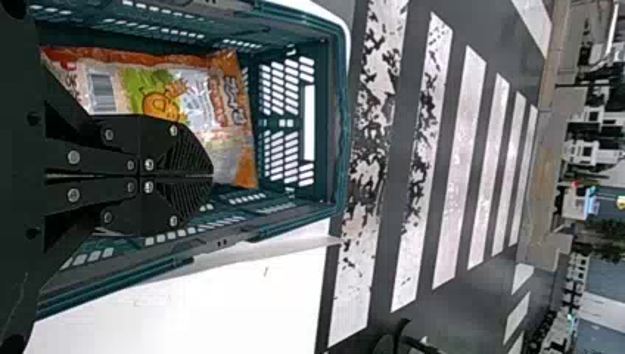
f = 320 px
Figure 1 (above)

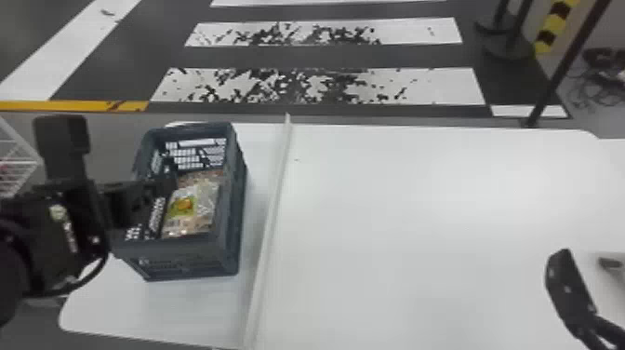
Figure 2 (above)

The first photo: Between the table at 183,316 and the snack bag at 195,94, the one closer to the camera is the snack bag.
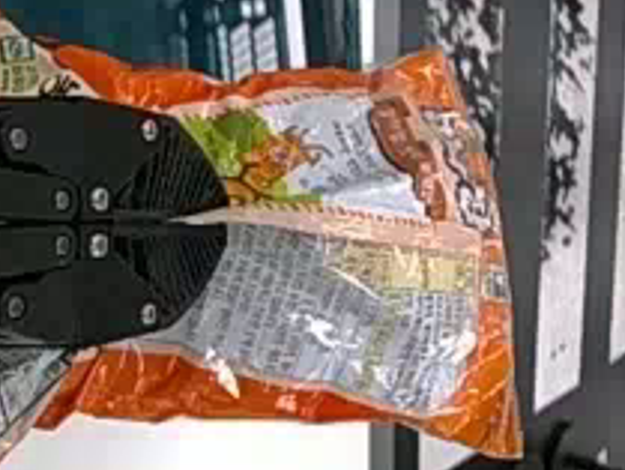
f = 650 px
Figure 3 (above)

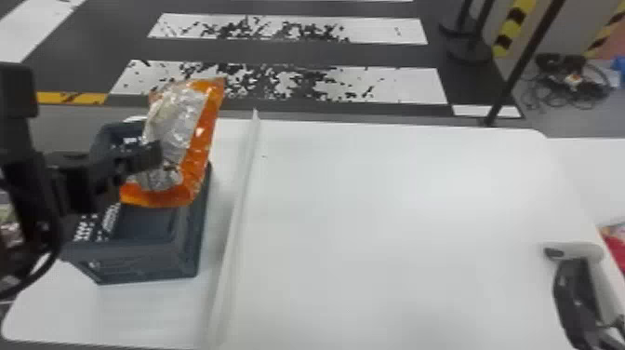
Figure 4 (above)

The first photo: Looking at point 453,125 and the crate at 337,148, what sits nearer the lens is the crate at 337,148.
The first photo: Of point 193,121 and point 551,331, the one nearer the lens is point 193,121.
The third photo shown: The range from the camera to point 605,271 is 9.3 feet.
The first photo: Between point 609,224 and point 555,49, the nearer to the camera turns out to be point 555,49.
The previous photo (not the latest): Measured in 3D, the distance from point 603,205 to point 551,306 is 1.9 feet.
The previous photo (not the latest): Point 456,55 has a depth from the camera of 6.3 feet.
